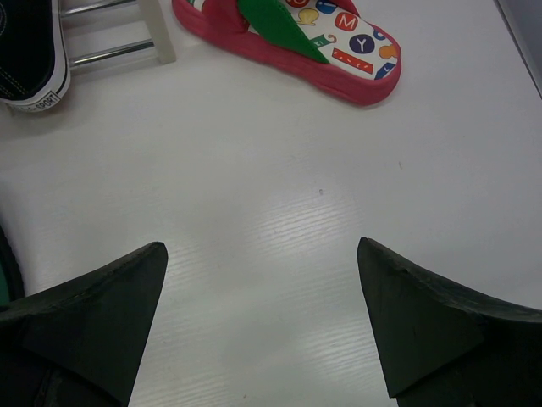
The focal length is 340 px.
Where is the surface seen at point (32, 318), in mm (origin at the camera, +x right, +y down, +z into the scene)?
(-50, 23, 69)

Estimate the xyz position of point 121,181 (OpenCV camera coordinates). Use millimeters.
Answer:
(-148, -24, 326)

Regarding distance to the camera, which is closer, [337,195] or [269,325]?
[269,325]

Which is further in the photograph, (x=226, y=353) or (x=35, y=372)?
(x=226, y=353)

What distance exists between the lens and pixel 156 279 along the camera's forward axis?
13.6 cm

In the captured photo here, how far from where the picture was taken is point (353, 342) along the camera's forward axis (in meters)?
0.31

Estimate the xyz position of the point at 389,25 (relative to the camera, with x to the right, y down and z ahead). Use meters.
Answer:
(0.137, -0.212, 0.389)

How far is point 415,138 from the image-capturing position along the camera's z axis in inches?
14.20

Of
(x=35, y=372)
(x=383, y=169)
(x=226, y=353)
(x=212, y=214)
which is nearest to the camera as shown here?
(x=35, y=372)

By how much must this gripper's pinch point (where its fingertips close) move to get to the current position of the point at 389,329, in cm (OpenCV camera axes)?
(4.4, 2.2, -3.9)

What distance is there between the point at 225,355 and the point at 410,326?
244 mm

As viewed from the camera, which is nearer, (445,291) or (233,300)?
(445,291)

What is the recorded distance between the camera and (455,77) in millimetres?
381

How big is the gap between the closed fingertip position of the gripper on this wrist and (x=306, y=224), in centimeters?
18.7

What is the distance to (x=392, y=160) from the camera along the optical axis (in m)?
0.35

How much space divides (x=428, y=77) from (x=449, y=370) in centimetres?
38.1

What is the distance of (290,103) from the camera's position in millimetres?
358

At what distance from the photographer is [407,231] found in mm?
338

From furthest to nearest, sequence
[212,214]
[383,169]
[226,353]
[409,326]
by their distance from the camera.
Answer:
[383,169]
[212,214]
[226,353]
[409,326]

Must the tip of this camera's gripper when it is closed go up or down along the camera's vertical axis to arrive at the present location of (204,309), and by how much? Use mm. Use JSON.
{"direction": "down", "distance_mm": 77}

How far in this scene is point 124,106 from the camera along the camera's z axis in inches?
13.48

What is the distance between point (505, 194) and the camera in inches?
13.98

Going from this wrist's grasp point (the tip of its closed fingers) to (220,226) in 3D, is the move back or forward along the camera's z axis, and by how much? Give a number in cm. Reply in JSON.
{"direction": "forward", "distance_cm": 17.5}

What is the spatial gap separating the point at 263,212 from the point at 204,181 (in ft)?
0.22

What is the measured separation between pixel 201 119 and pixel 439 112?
262 mm

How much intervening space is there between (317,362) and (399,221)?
0.16 meters

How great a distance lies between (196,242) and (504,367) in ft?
0.94
